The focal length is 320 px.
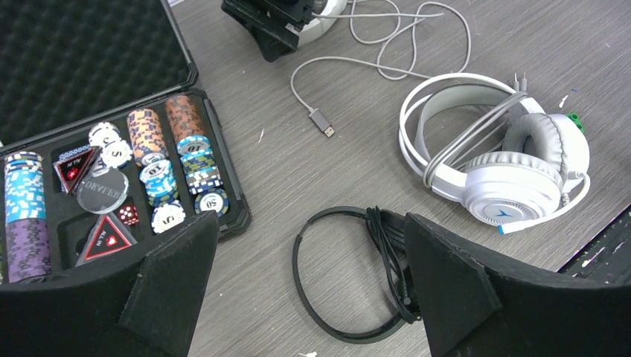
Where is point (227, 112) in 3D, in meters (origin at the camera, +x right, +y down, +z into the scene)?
(-0.133, -0.103, 0.485)

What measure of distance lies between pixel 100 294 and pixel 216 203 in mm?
320

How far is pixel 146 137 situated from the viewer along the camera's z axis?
1.292 ft

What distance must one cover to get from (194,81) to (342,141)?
224 mm

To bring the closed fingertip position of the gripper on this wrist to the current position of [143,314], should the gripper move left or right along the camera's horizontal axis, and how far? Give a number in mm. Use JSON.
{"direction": "left", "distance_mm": 43}

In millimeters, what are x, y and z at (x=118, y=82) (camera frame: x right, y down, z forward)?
(-268, -134, 434)

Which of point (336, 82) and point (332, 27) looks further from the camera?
point (332, 27)

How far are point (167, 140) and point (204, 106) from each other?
66 millimetres

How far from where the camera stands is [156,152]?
393mm

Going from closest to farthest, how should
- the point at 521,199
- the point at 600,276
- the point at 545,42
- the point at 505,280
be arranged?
the point at 505,280 → the point at 521,199 → the point at 600,276 → the point at 545,42

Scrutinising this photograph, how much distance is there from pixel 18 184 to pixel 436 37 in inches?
24.37

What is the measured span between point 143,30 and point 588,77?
0.652 meters

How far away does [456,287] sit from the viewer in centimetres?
9.4

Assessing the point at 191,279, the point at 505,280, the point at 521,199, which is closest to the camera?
the point at 505,280

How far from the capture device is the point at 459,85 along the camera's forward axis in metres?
0.431

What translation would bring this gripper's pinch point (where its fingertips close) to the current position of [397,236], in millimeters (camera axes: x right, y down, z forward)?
(90, 42, 194)

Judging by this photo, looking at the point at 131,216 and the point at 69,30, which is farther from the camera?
the point at 69,30

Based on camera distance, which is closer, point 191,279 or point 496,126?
point 191,279

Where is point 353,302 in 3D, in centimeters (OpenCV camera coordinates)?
(4.5, 14.4, 37.9)

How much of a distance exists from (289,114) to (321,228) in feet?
0.586

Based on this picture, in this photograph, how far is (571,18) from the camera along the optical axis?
1.737 ft

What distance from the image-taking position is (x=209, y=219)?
136 mm

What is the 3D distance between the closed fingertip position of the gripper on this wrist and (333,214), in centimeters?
25.2

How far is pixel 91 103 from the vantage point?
0.432m

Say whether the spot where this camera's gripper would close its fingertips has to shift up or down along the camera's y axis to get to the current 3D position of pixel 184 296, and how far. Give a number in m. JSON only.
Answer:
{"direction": "down", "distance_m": 0.022}

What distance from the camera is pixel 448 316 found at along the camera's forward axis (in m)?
0.100

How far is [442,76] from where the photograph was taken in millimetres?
454
